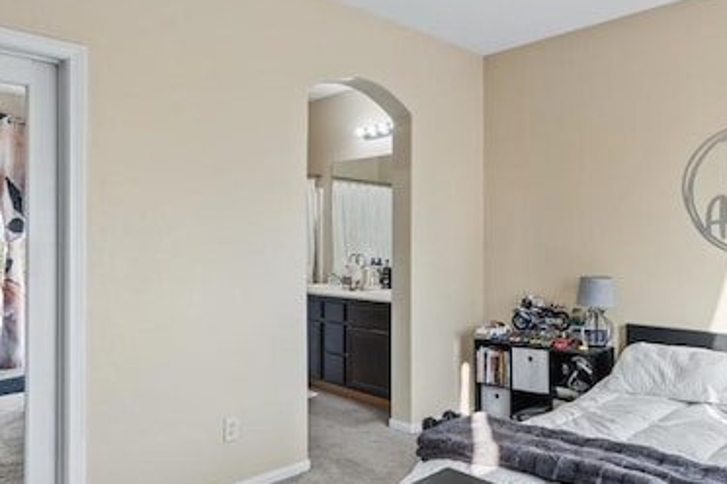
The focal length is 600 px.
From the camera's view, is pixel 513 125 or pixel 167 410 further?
pixel 513 125

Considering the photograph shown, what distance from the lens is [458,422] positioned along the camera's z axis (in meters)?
2.49

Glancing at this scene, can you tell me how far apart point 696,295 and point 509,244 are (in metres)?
1.42

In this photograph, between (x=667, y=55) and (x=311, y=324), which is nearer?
(x=667, y=55)

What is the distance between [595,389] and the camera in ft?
10.5

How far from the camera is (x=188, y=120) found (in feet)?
10.2

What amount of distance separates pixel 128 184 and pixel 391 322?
2119 mm

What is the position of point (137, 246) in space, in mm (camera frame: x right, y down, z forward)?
(-1020, 21, 2944)

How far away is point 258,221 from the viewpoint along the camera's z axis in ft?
11.0

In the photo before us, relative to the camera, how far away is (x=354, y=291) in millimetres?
5247

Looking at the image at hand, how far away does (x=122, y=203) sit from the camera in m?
2.90

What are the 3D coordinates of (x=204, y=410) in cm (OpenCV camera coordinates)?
(-78, 85, 316)

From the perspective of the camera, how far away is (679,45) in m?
3.36

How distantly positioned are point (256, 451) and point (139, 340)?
2.98 feet

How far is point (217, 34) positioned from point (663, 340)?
3023mm

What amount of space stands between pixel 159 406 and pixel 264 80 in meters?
1.76

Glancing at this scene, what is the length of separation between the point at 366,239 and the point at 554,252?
7.07ft

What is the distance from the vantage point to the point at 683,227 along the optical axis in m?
3.33

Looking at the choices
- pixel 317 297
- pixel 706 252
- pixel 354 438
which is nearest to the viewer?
pixel 706 252

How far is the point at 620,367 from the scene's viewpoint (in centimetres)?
320

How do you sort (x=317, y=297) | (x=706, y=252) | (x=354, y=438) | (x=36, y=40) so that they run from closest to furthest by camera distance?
(x=36, y=40) → (x=706, y=252) → (x=354, y=438) → (x=317, y=297)

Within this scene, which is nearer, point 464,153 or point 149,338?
point 149,338

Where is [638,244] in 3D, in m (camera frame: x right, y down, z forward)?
(1.73, 0.02, 3.55)
